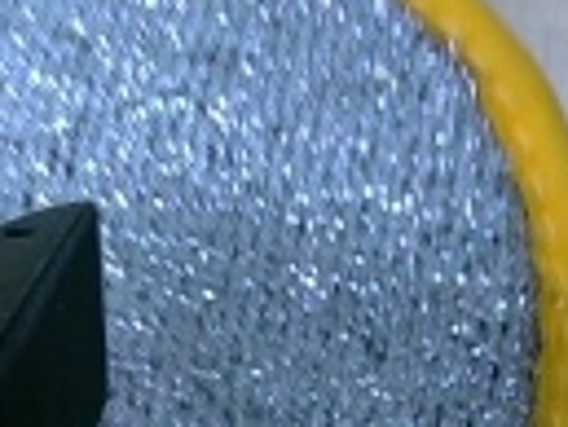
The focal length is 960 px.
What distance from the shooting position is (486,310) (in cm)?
11.1

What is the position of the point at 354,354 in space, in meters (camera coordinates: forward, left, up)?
(0.113, -0.008, -0.017)

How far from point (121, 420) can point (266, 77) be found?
0.046 meters

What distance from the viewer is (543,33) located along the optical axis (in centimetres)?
14.2

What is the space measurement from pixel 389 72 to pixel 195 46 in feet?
0.083

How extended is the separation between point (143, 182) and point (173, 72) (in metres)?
0.015

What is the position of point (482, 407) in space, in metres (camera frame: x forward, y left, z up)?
(0.109, -0.023, -0.022)

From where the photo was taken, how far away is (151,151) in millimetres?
123

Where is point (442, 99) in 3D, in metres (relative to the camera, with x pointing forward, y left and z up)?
(0.116, -0.019, 0.014)

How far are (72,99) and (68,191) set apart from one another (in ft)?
0.040

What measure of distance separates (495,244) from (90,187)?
52mm

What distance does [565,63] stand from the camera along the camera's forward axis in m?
0.140

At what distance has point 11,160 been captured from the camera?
0.416 feet

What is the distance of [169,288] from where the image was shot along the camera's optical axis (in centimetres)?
11.9

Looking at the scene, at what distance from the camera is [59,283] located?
8.3 cm

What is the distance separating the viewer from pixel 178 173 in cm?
12.2

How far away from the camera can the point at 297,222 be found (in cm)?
11.7

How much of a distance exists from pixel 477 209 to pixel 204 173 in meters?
0.034
